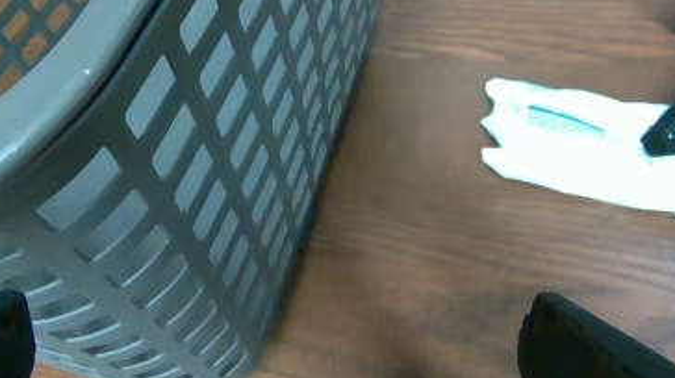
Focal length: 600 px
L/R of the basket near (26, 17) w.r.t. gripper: left
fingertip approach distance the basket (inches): 15.0
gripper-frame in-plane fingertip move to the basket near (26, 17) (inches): left: 7.5 and down: 2.6
